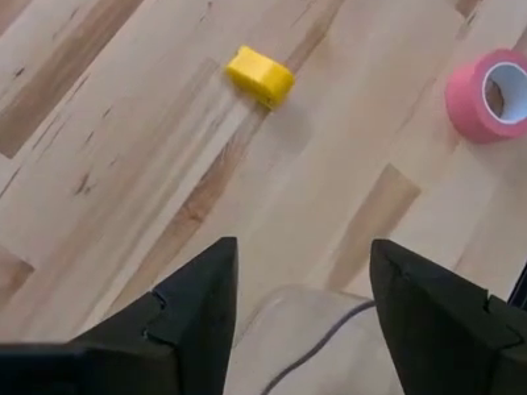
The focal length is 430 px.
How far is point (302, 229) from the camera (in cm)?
26.8
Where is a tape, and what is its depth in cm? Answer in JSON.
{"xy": [493, 88], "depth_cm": 31.1}
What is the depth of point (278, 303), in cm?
26.1
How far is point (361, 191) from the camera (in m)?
0.280
